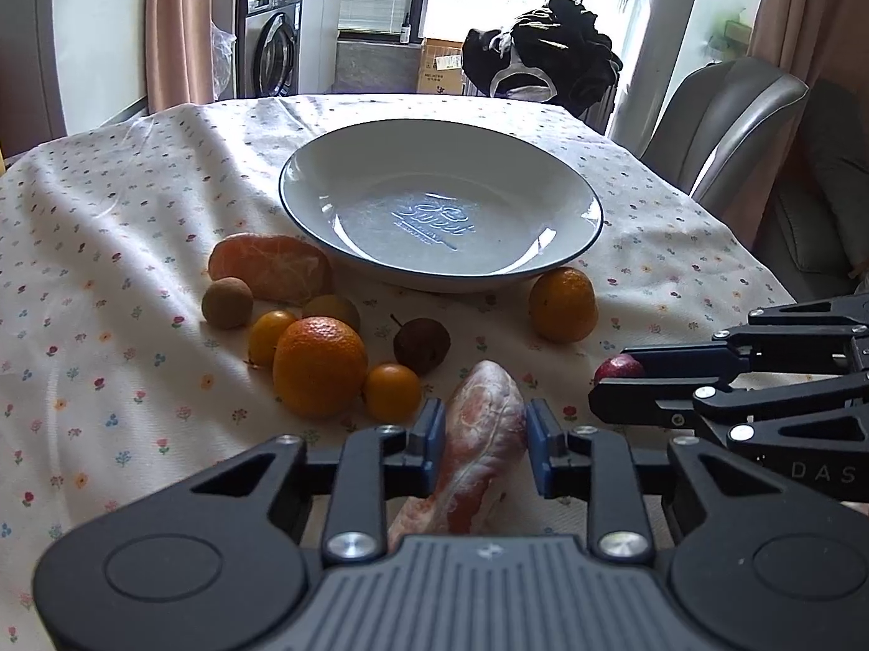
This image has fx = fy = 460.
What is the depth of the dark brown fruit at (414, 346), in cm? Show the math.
Actual span ≈ 2.6 cm
Edge pixels: (392, 345), (449, 348)
Span in the image = √((449 - 392)² + (348 - 345)²) = 57 px
Depth = focal length × actual span / span in the image = 460 × 2.6 / 57 = 21.0 cm
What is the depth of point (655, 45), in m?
1.120
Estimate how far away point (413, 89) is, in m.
2.535
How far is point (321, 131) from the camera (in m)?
0.399
